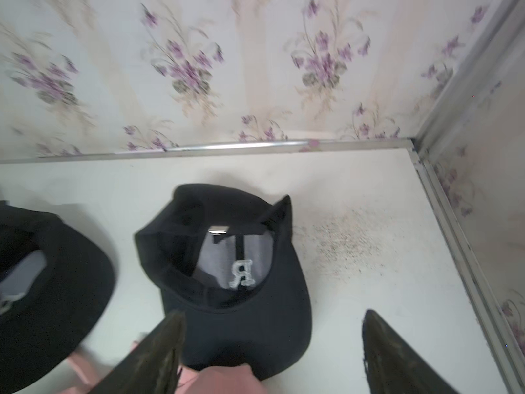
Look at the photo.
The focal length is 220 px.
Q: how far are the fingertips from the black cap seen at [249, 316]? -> roughly 0.180 m
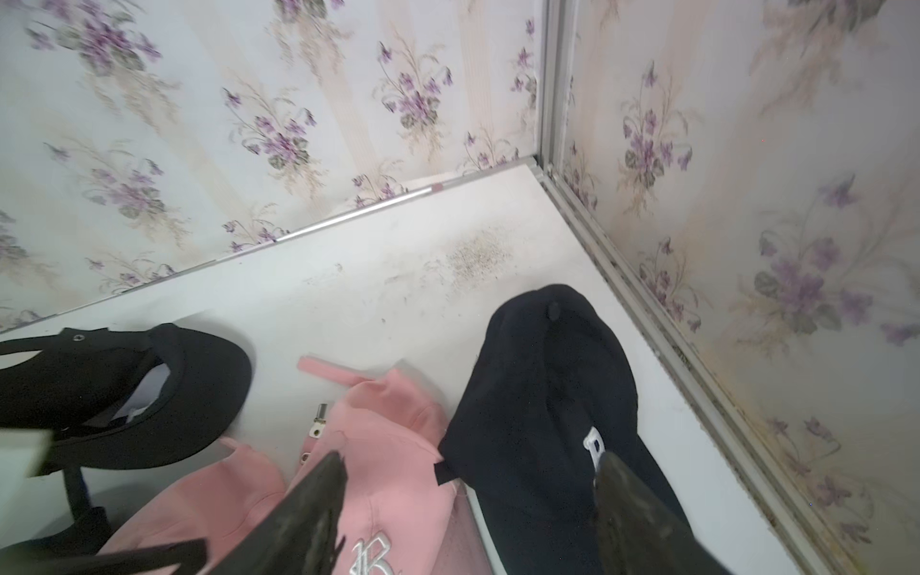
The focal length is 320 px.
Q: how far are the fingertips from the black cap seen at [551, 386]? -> roughly 0.194 m
